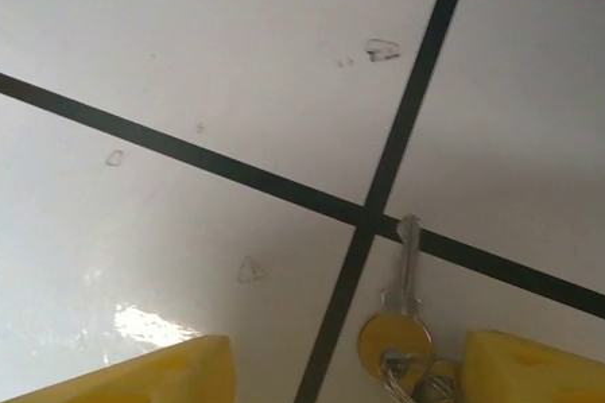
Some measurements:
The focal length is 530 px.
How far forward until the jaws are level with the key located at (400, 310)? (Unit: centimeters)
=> 0.7
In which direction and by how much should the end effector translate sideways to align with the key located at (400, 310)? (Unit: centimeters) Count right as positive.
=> +1.0
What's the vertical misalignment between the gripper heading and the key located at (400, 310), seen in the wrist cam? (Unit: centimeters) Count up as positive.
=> +0.5
